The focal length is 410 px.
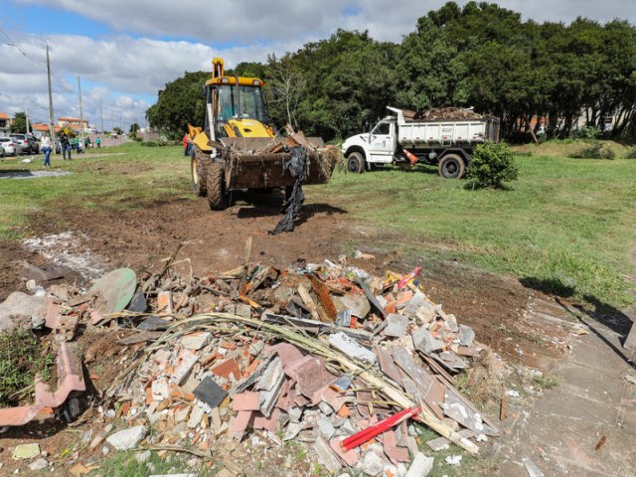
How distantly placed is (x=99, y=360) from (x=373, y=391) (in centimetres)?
266

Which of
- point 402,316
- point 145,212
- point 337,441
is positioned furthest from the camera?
point 145,212

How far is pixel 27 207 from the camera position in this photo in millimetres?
9781

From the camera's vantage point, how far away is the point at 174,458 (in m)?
3.08

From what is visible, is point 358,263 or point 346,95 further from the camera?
point 346,95

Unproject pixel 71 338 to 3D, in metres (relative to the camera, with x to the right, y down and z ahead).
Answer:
(-2.52, 1.02, 4.21)

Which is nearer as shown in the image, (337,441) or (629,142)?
(337,441)

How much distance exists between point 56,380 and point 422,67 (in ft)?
89.5

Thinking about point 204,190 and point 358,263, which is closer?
point 358,263

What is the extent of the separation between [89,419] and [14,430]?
21.0 inches

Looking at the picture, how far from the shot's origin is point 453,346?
4328 mm

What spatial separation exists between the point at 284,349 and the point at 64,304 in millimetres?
2733

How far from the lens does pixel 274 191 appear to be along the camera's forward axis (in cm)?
1275

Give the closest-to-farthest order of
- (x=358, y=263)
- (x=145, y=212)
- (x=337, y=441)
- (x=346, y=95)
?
(x=337, y=441), (x=358, y=263), (x=145, y=212), (x=346, y=95)

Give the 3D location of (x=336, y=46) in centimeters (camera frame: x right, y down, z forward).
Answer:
(201, -2104, 4506)

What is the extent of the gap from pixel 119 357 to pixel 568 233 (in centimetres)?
878

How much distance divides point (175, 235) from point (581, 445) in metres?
6.92

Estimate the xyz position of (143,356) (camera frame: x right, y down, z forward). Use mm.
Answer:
(-1673, 1129, 3949)

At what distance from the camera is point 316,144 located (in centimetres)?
868

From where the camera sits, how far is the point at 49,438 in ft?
10.8

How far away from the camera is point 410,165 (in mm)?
16953

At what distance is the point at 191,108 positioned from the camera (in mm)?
45594

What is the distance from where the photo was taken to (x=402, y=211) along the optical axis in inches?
425
